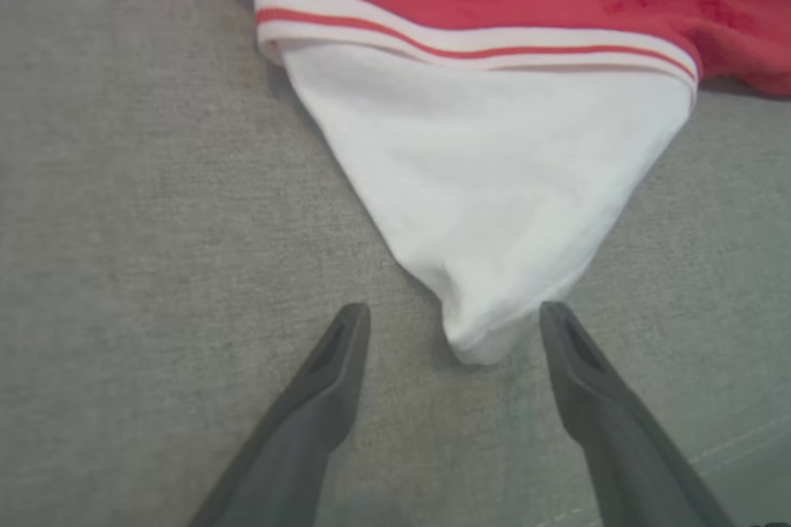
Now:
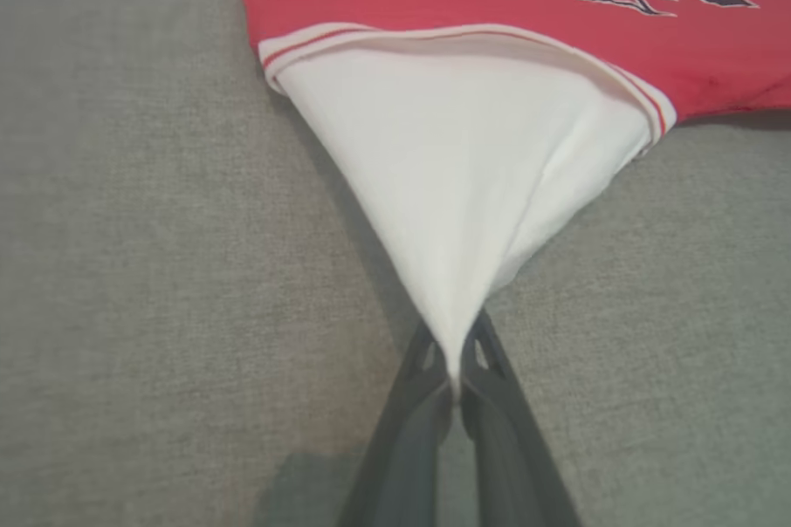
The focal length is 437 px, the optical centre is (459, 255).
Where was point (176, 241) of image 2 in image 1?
out of view
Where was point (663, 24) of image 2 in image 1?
out of view
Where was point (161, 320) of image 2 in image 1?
out of view
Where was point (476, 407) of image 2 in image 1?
on the gripper
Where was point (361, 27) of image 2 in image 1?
out of view
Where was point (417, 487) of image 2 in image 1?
on the gripper
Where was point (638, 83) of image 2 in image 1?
out of view
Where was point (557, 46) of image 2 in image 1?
out of view
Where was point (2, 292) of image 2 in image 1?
out of view
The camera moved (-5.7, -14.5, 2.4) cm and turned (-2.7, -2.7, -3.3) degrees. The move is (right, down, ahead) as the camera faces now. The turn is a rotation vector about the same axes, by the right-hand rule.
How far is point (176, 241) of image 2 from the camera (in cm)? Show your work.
In image 1: out of view, so can't triangulate
Depth ≈ 11.6 cm
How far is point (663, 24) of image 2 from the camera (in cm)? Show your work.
In image 1: out of view, so can't triangulate
Depth ≈ 20.8 cm
